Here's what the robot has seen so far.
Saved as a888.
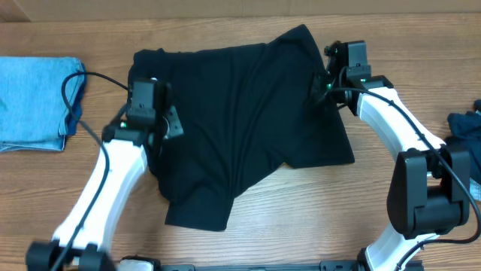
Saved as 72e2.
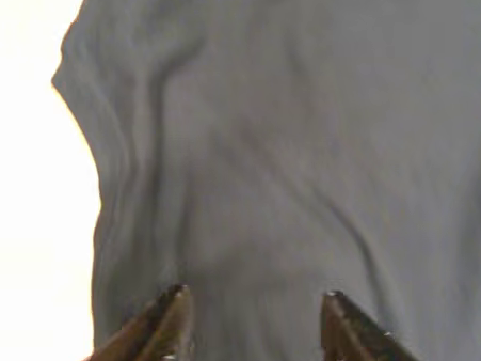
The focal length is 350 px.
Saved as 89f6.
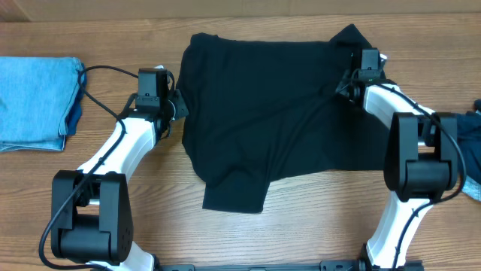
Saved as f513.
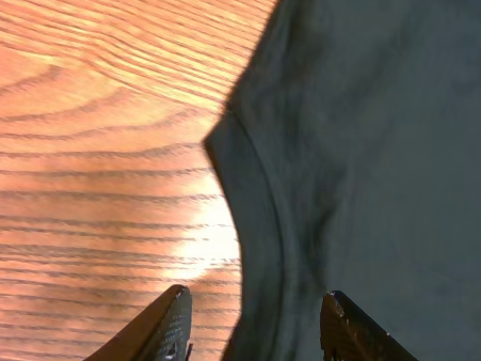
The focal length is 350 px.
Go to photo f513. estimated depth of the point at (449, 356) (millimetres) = 179
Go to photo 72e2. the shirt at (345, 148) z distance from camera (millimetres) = 231
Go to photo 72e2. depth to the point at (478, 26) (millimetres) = 243
